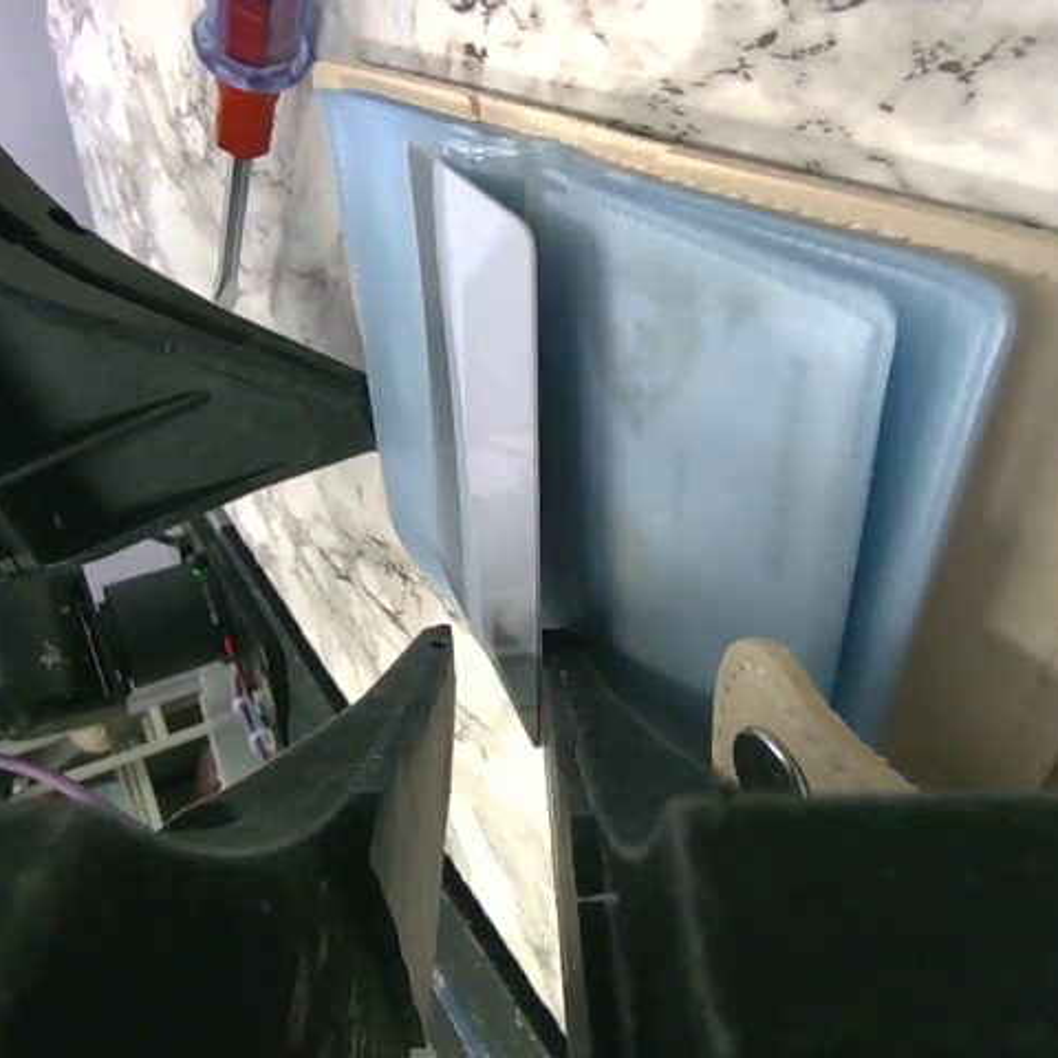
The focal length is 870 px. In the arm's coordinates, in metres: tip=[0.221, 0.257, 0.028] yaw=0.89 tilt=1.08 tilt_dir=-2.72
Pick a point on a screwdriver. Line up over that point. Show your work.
Screwdriver: pixel (252, 42)
Where the gripper would land: (583, 618)
Error right in the image ≈ -0.089 m
Error up in the image ≈ 0.098 m
Image right, in the arm's axes = (cos(yaw), sin(yaw)) = (cos(0.89), sin(0.89)) = (0.629, 0.777)
Image up, in the arm's axes = (-sin(yaw), cos(yaw)) = (-0.777, 0.629)
Move = error right × image right + error up × image up = -0.089 × (0.629, 0.777) + 0.098 × (-0.777, 0.629) = (-0.132, -0.008) m
Goal = tip + move = (0.221, 0.257) + (-0.132, -0.008) = (0.089, 0.249) m
Distance to move = √((-0.132)² + (-0.008)²) = 0.132 m
Lined up before moving (within 0.02 m)? 0.132 ≥ 0.02, so no
